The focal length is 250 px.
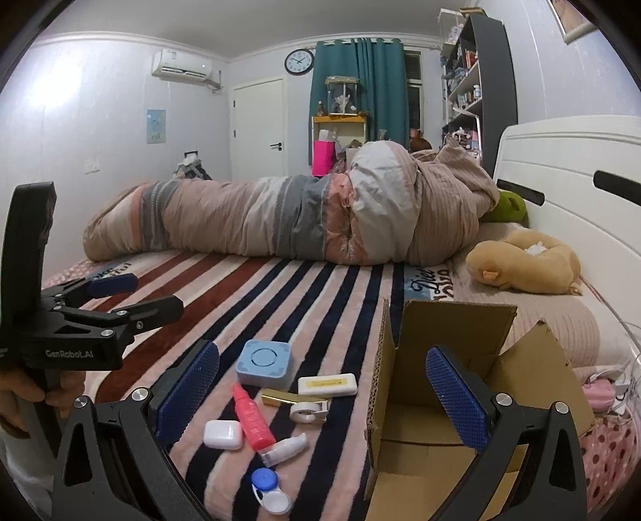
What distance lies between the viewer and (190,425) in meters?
0.26

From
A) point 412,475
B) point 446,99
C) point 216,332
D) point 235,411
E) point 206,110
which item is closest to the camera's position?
point 412,475

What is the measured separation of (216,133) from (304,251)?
319.1 centimetres

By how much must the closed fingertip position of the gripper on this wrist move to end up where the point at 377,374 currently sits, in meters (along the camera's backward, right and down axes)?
(-0.024, 0.037, 0.032)

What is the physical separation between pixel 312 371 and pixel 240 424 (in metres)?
0.15

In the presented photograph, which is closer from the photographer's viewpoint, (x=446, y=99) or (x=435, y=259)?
(x=435, y=259)

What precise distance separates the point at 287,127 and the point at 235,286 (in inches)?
119.66

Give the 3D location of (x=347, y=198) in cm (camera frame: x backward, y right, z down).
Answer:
(-65.1, 7.3, -20.4)

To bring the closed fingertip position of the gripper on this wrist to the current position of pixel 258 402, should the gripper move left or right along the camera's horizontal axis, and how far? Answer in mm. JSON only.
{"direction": "left", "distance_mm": 91}

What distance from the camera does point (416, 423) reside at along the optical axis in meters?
0.27

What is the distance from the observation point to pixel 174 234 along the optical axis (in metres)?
0.75

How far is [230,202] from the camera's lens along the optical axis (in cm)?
69.7

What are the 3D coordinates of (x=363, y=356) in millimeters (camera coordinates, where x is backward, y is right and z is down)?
(-400, 73, 142)

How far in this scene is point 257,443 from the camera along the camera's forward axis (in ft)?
0.76

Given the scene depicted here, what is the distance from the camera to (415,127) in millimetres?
2475

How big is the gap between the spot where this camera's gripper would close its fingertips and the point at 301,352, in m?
0.30

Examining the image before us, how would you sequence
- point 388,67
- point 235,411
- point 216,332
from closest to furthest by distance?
1. point 235,411
2. point 216,332
3. point 388,67

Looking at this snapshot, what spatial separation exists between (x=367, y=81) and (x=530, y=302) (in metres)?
3.00

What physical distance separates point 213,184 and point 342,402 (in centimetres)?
78.1

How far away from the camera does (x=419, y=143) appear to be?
2.38 metres

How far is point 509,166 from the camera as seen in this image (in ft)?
3.01

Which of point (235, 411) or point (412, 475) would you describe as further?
point (235, 411)

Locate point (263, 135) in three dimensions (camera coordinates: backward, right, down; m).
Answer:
(-3.022, -0.804, -1.943)

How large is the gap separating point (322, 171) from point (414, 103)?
1487mm

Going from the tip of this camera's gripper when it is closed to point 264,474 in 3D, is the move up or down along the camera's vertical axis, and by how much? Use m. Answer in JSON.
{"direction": "down", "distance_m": 0.186}

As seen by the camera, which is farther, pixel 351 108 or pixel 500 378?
pixel 351 108

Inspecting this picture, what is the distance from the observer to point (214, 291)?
58.9 centimetres
